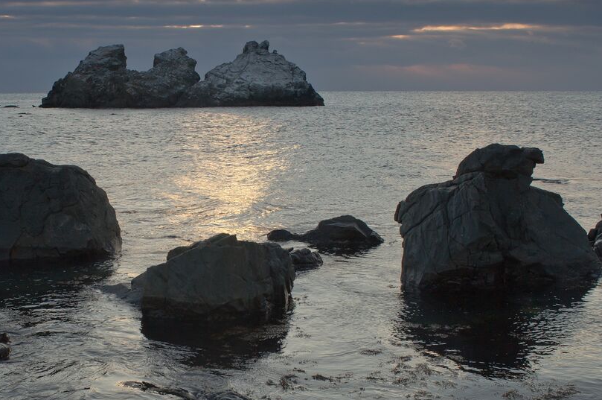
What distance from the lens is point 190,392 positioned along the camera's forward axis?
1355 centimetres

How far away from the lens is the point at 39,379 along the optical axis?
45.2ft

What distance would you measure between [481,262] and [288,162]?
38503mm

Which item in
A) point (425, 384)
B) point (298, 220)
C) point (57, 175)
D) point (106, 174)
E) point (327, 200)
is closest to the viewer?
point (425, 384)

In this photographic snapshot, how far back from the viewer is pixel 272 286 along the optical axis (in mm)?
18777

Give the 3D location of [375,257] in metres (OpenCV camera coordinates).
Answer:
(2.46, 1.92, 25.83)

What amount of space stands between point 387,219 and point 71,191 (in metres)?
14.4

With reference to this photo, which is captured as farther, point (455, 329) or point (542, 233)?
point (542, 233)

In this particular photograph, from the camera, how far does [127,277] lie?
72.8ft

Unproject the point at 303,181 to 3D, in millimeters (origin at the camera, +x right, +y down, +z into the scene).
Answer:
(97, -1140, 47282)

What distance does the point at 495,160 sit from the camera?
23273mm

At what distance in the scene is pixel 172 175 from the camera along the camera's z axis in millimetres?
50004

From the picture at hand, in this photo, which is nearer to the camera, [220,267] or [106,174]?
[220,267]

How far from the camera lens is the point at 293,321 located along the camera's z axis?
1832 cm

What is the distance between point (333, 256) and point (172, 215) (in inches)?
423

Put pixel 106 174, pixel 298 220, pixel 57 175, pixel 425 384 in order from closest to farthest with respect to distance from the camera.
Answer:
pixel 425 384, pixel 57 175, pixel 298 220, pixel 106 174

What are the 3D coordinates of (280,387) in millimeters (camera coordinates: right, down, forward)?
(-386, 3426, 13868)

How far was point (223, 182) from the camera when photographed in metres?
46.9

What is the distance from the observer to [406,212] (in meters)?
23.4

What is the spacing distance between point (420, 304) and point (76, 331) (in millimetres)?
8798

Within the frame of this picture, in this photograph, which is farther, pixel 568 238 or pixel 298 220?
pixel 298 220

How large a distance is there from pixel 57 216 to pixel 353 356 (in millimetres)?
13027

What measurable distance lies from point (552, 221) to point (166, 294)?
39.4ft
